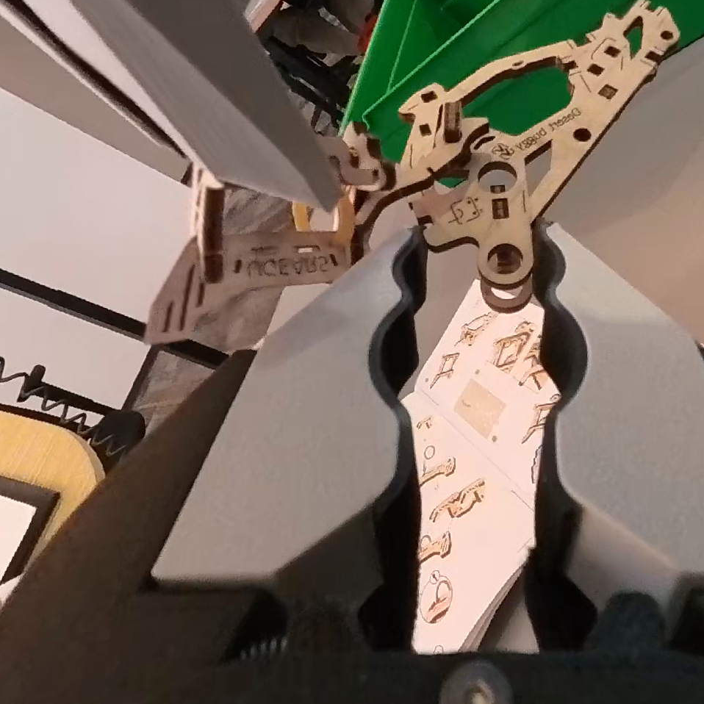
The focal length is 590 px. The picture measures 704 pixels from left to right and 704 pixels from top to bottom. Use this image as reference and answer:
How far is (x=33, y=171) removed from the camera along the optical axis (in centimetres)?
452.7

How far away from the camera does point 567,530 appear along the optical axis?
0.07 meters

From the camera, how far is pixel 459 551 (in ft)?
0.97

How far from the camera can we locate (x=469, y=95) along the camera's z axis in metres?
0.15

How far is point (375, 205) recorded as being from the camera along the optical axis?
0.13 meters

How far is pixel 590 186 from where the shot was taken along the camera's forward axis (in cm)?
32.9

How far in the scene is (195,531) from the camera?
0.245ft

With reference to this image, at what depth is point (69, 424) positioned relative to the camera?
2.12 meters
